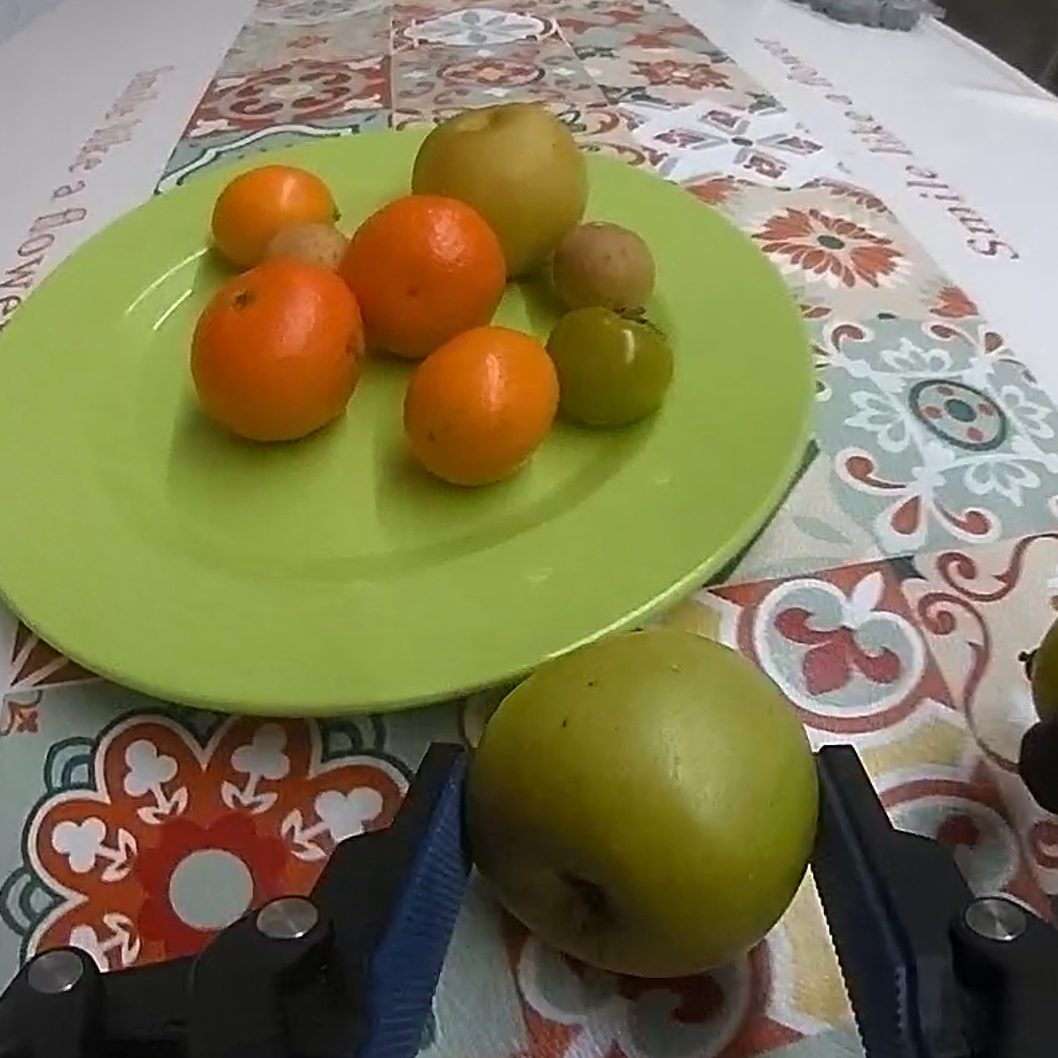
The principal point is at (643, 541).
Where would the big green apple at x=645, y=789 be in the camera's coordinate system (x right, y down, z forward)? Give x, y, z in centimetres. 0.1, 2.7, 9.1
